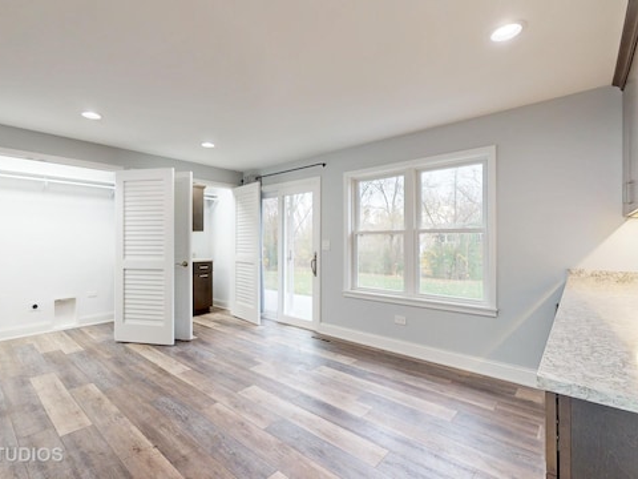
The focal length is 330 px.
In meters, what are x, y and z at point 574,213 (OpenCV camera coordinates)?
(2.03, -0.21, 2.78)

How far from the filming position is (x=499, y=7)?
1.70 meters

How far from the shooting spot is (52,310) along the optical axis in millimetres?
4410

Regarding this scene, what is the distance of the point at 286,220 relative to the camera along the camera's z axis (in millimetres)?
4970

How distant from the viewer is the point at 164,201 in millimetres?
3861

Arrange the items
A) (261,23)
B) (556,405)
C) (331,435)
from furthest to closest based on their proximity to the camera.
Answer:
1. (331,435)
2. (261,23)
3. (556,405)

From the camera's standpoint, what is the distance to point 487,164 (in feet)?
10.5

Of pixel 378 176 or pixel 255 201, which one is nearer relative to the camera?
pixel 378 176

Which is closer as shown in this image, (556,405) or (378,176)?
(556,405)

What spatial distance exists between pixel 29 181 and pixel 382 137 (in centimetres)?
467

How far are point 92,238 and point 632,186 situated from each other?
238 inches

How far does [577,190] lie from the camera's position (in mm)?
2773

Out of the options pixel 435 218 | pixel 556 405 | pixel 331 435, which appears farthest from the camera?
pixel 435 218

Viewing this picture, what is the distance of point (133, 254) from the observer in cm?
389

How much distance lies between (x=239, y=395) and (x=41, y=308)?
3632mm

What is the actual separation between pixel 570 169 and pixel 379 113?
5.26 ft

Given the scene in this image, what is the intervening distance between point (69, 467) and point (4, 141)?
123 inches

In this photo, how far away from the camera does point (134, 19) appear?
168 cm

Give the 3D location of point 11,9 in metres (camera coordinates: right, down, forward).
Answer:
(-1.55, -1.15, 1.57)

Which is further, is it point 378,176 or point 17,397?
point 378,176

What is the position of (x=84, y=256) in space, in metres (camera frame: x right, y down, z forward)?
(-3.55, 0.25, 4.78)

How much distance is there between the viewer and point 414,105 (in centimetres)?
289

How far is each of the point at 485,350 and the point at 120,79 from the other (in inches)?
148
